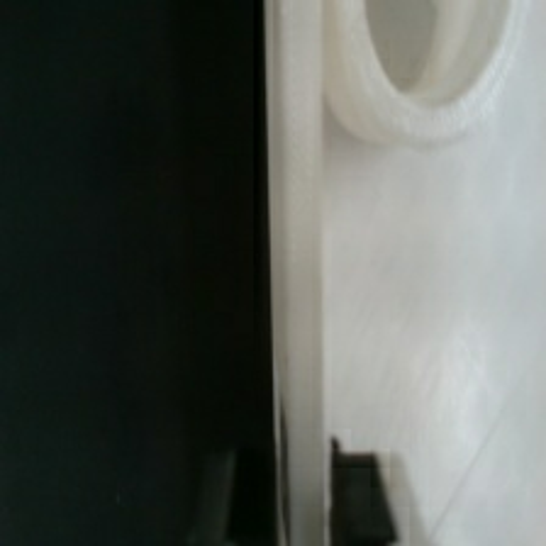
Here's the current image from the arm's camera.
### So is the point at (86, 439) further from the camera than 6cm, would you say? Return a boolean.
true

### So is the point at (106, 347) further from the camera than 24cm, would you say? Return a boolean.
false

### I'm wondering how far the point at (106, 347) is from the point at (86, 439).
2.2cm or so.

